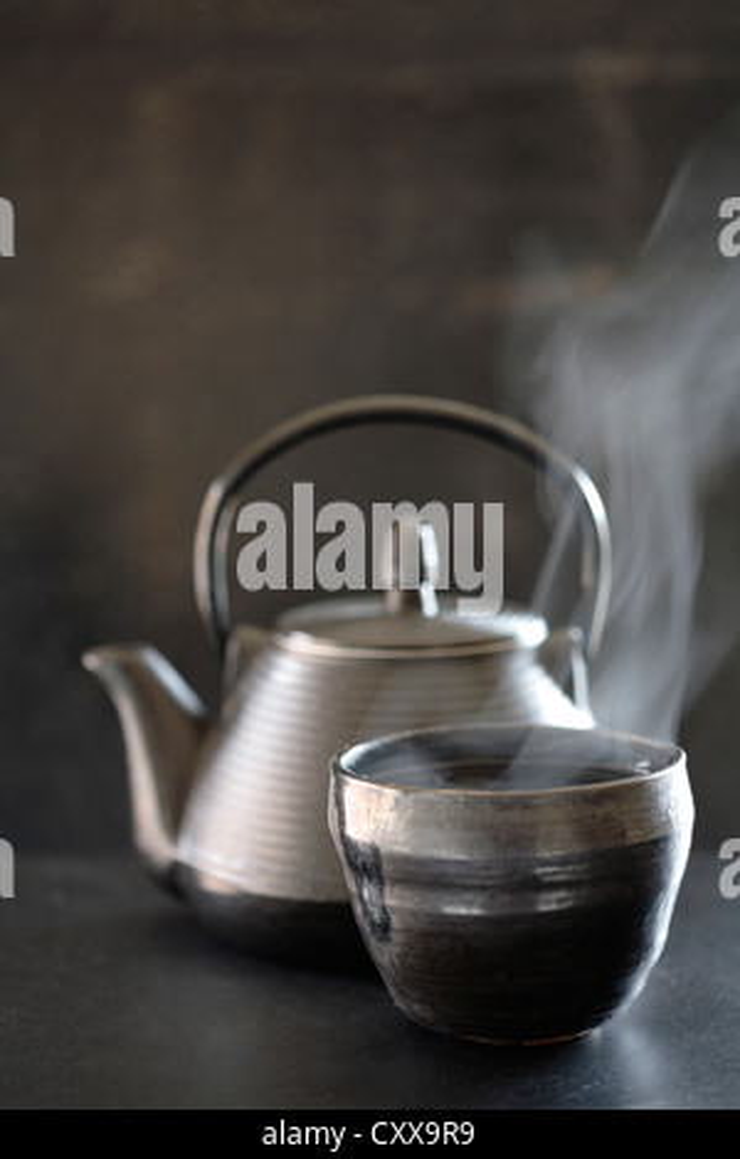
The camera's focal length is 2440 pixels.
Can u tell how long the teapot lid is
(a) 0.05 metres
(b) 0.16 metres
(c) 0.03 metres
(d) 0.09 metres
d
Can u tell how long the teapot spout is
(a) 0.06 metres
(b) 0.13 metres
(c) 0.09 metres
c
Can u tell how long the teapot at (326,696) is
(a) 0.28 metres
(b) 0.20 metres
b
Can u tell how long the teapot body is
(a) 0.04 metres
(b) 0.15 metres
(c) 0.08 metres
b
